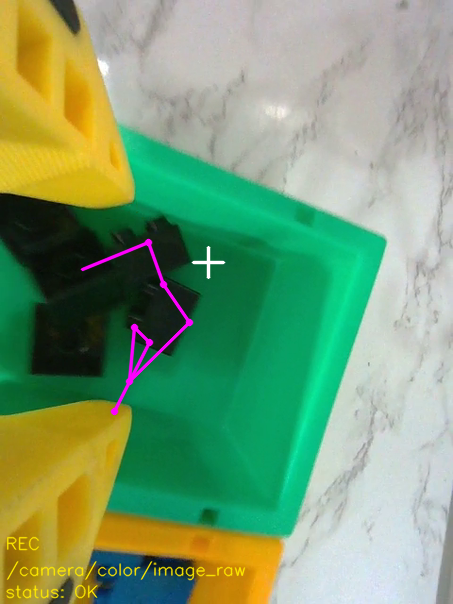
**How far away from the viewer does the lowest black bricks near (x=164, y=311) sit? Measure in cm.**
Somewhere near 16.5 centimetres.

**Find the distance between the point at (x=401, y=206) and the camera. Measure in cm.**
About 23.0 centimetres from the camera.

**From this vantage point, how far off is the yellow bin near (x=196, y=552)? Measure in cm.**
It's roughly 12.8 centimetres from the lens.

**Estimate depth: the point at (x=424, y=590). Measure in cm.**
Roughly 26.0 centimetres from the viewpoint.

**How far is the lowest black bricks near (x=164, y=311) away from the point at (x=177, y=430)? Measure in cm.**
Just about 6.3 centimetres.

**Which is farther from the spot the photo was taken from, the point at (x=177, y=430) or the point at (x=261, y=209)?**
That would be the point at (x=177, y=430).

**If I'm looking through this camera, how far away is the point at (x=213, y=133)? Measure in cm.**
The camera is 19.7 centimetres from the point at (x=213, y=133).

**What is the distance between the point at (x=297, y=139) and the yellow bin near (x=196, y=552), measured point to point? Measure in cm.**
Around 20.4 centimetres, point to point.

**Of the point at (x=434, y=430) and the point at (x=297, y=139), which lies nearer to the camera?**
The point at (x=297, y=139).

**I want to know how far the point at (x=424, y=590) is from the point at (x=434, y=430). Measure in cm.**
About 11.7 centimetres apart.

